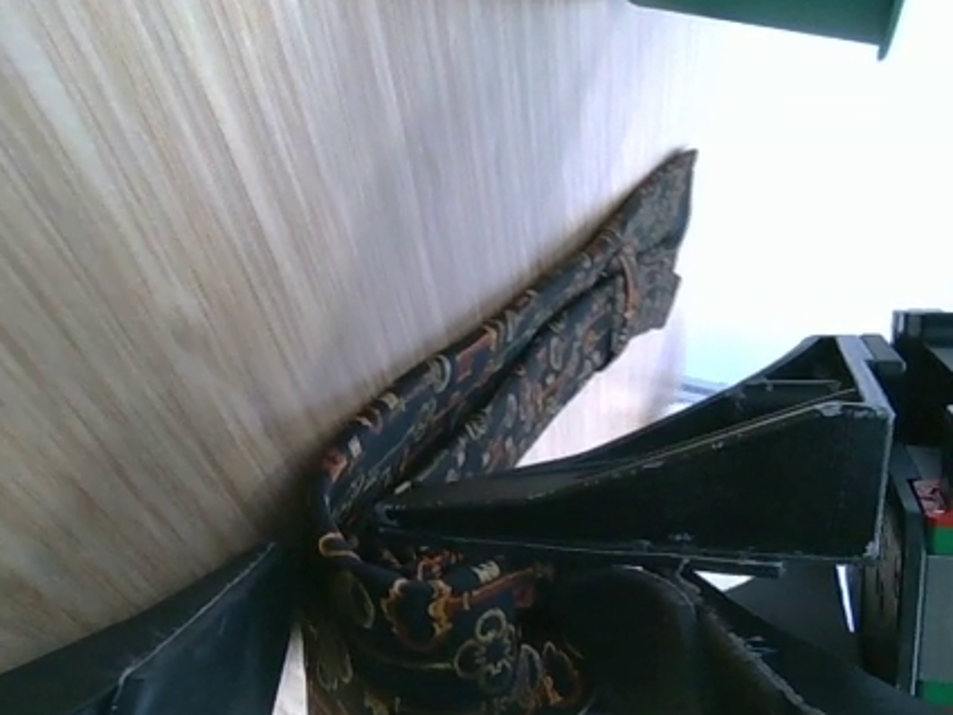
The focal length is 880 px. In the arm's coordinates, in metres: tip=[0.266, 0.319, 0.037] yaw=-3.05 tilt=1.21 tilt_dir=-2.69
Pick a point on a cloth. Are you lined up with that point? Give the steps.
Cloth: pixel (446, 680)
Going straight down, the gripper lands at: (445, 566)
Error right in the image ~ -0.017 m
Error up in the image ~ -0.008 m
Image right, in the arm's axes = (cos(yaw), sin(yaw)) = (cos(-3.05), sin(-3.05)) = (-0.996, -0.091)
Image up, in the arm's axes = (-sin(yaw), cos(yaw)) = (0.091, -0.996)
Move = error right * image right + error up * image up = -0.017 * (-0.996, -0.091) + (-0.008) * (0.091, -0.996) = (0.016, 0.010) m
Goal = tip + move = (0.266, 0.319) + (0.016, 0.010) = (0.282, 0.329) m
Distance to move = sqrt(0.016**2 + 0.010**2) = 0.019 m
Lined up (within 0.02 m)? 0.019 < 0.02, so yes
